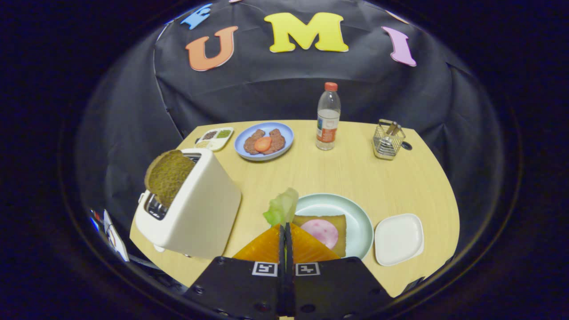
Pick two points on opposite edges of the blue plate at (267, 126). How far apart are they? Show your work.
Real size ~ 21.5 cm
Opposite edges: (235, 149), (293, 133)
Apparent size = sqrt((293 - 235)**2 + (149 - 133)**2) = 60 px
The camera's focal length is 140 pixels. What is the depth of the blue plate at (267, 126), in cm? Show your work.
Distance from the camera = focal length * real size / apparent size = 140 * 21.5 / 60 = 50.2 cm
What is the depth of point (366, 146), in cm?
45.3
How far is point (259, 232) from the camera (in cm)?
27.0
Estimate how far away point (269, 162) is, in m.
0.430
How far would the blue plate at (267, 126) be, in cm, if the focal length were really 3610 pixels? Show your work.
Distance from the camera = focal length * real size / apparent size = 3610 * 21.5 / 60 = 1293.6 cm
